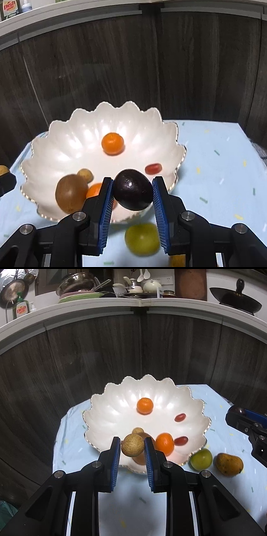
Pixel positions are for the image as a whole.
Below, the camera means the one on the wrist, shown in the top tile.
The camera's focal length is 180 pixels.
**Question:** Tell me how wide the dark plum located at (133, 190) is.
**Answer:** Approx. 2.9 centimeters

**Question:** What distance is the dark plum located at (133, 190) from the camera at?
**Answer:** Approx. 10.7 centimeters

